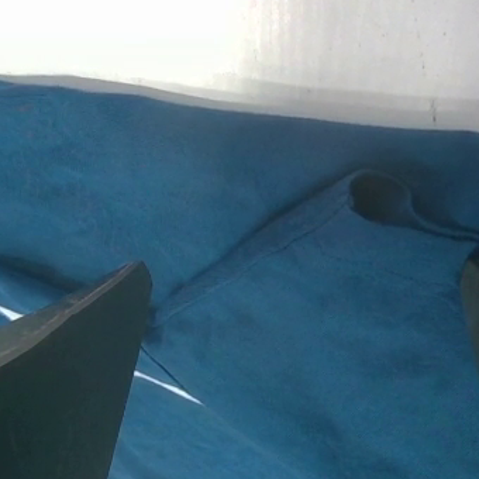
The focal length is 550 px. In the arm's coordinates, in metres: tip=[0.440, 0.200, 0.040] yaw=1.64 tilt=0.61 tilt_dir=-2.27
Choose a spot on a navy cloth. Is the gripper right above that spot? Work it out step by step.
Navy cloth: pixel (306, 268)
Going straight down, the gripper lands at: (328, 255)
Offset right in the picture ~ -0.007 m
Offset up in the picture ~ -0.006 m
Picture right, in the arm's axes = (cos(yaw), sin(yaw)) = (cos(1.64), sin(1.64)) = (-0.069, 0.998)
Picture up, in the arm's axes = (-sin(yaw), cos(yaw)) = (-0.998, -0.069)
Move = offset right * picture right + offset up * picture up = -0.007 * (-0.069, 0.998) + (-0.006) * (-0.998, -0.069) = (0.006, -0.007) m
Target = tip + move = (0.440, 0.200) + (0.006, -0.007) = (0.446, 0.193) m
Length of the move = sqrt(0.006**2 + (-0.007)**2) = 0.009 m
Lined up (within 0.02 m)? 0.009 < 0.02, so yes
